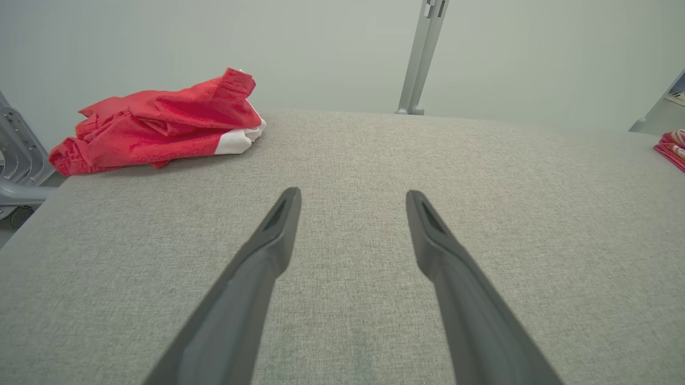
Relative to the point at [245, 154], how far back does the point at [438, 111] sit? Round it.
45cm.

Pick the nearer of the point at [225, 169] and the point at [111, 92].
Looks like the point at [225, 169].

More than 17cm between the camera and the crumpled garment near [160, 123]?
yes

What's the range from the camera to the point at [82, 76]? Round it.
54cm.

